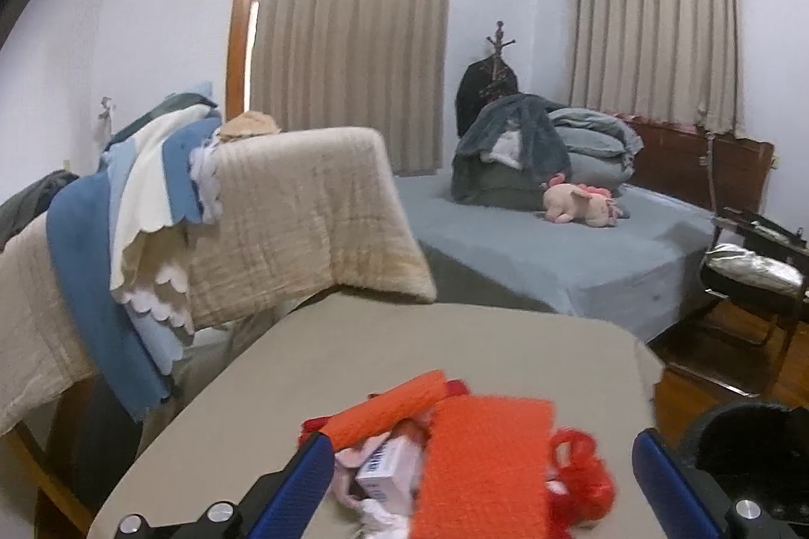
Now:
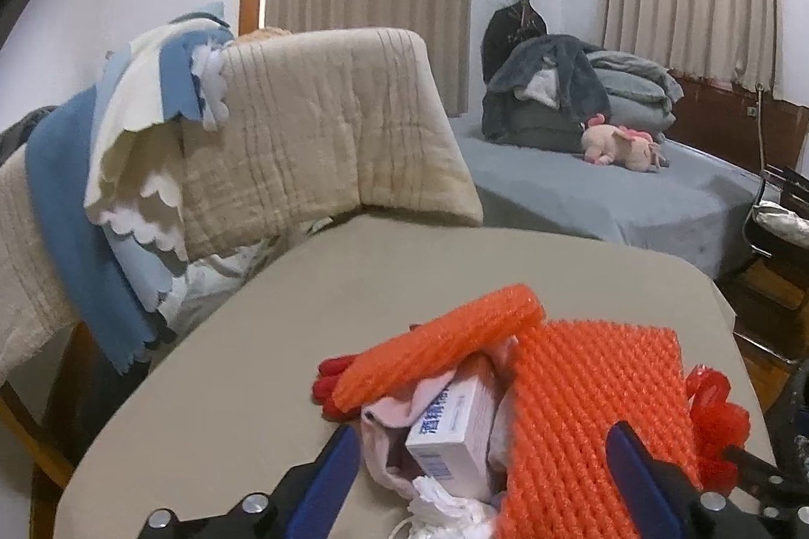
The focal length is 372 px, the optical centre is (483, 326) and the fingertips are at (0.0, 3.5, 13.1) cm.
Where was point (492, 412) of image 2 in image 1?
[418, 458]
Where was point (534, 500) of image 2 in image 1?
[432, 512]
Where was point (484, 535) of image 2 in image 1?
[405, 534]
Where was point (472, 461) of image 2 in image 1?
[398, 489]
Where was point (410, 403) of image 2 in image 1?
[361, 452]
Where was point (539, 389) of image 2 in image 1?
[442, 443]
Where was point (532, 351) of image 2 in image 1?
[441, 419]
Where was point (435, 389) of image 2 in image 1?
[377, 443]
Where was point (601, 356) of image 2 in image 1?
[488, 421]
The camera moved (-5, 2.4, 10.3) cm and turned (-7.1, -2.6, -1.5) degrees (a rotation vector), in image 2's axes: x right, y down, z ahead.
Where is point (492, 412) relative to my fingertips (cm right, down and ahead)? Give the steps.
Same point in image 1: (418, 458)
Lens distortion: too large to triangulate
Estimated depth ≈ 21.3 cm
Right of the camera = (x - centre x) · depth / focal length = (492 - 483) · 21.3 / 372 = 0.5 cm
Down from the camera = (y - centre y) · depth / focal length = (412 - 326) · 21.3 / 372 = 4.9 cm
From the fingertips = (right, down, depth) - fingertips = (0.5, 4.9, 21.3) - (0.0, 3.5, 13.1) = (0.5, 1.4, 8.2) cm
If I closed now, would that point be between the fingertips? no
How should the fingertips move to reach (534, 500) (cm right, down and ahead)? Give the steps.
Same point in image 1: (432, 512)
Lens distortion: too large to triangulate
Estimated depth ≈ 14.7 cm
Right of the camera ≈ 2.2 cm
Down from the camera ≈ 7.5 cm
From the fingertips = (right, down, depth) - fingertips = (2.2, 7.5, 14.7) - (0.0, 3.5, 13.1) = (2.2, 4.0, 1.6) cm
If I closed now, would that point be between the fingertips? no
